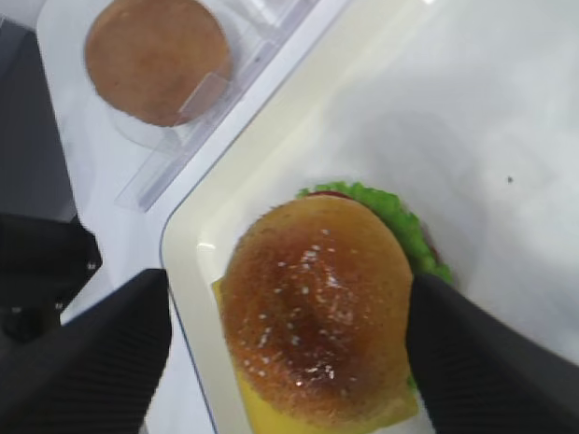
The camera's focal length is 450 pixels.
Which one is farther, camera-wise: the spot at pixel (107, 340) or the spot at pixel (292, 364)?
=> The spot at pixel (292, 364) is deeper.
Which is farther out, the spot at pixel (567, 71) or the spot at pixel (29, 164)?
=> It's the spot at pixel (29, 164).
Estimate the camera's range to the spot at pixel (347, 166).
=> Looks like 26.3 centimeters.
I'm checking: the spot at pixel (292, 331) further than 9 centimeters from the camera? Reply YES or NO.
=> YES
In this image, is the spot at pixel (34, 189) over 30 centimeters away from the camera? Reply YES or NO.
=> YES
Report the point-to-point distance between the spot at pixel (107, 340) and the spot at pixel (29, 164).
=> ~59.1 centimeters
